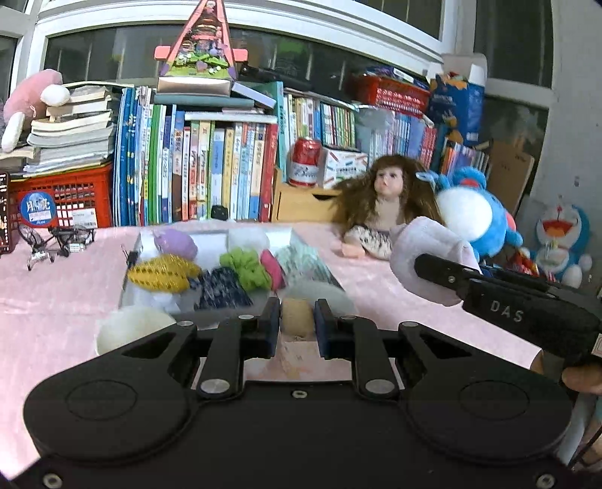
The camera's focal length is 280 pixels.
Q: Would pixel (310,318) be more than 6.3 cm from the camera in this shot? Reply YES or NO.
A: YES
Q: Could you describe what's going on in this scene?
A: A black gripper reaches over a table with a pale pink cover, where a shallow light-colored box holds an assortment of colorful soft items. Behind it are rows of books, red baskets, a long-haired doll and some blue and white plush toys in front of a curved window. On the right, a hand is holding another black gripper device.
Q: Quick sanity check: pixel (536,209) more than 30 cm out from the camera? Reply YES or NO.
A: YES
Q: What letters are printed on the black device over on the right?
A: DAS
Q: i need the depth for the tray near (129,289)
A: I'd estimate 30.6 cm.
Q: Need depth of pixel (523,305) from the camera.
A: It's 10.5 cm away.
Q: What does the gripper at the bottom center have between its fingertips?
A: It has a small tan object between its fingertips.
